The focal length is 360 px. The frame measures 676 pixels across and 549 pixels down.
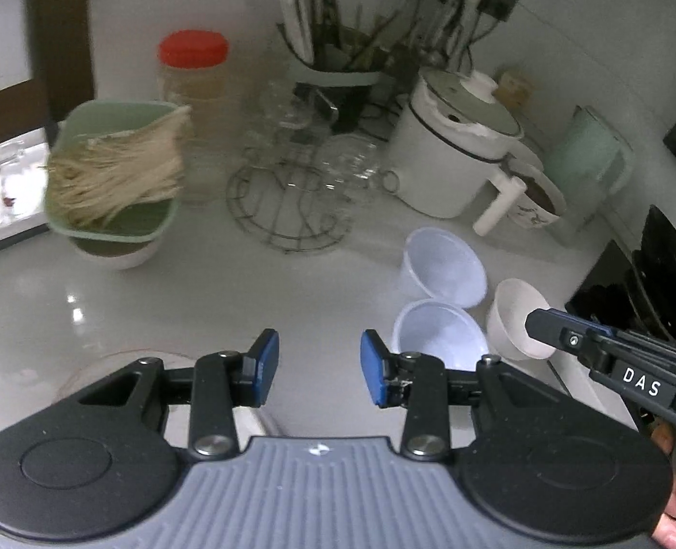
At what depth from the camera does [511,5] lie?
24.39 inches

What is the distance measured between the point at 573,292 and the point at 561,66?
68.7cm

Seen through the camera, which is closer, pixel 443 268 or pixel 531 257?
pixel 443 268

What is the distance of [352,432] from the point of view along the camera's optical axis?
324mm

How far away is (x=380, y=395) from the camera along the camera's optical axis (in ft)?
0.354

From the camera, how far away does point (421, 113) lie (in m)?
0.445

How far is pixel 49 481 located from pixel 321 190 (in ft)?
1.233

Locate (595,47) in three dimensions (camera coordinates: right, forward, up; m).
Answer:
(0.724, 0.652, 0.602)

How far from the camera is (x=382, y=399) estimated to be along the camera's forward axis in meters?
0.108

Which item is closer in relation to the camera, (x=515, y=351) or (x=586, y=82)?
(x=515, y=351)

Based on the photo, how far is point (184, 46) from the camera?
1.112 feet

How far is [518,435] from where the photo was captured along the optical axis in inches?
2.40

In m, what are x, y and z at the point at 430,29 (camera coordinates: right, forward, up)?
(0.161, 0.493, 0.405)

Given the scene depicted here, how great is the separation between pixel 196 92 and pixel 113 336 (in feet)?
0.930

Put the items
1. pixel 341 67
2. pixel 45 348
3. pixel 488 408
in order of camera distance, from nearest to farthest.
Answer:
pixel 488 408
pixel 45 348
pixel 341 67

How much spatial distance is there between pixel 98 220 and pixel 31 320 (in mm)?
135

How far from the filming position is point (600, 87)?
0.701 m

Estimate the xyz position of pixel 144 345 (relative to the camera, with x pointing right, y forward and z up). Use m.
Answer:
(-0.181, 0.304, -0.070)

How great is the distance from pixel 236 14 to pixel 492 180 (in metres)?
0.429

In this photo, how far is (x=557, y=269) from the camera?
0.592 metres

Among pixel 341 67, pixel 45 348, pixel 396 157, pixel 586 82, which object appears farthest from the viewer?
pixel 586 82

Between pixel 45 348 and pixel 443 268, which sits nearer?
pixel 45 348

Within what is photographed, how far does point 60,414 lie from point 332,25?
523 mm
